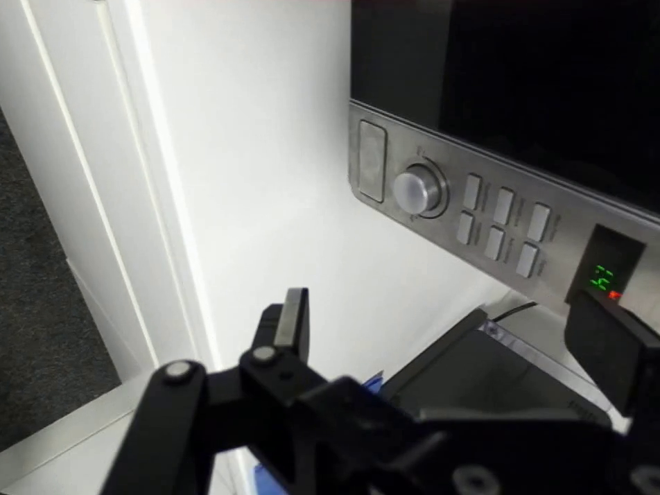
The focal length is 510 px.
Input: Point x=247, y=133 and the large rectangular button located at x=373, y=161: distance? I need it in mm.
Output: About 87 millimeters.
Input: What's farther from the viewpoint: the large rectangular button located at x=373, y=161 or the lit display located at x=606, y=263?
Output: The large rectangular button.
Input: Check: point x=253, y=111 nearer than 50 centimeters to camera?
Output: Yep.
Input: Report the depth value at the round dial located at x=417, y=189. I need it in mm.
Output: About 303 millimeters.
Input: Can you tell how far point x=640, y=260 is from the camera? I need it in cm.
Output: About 22.2 centimeters.
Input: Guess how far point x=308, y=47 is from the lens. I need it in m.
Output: About 0.305 meters.
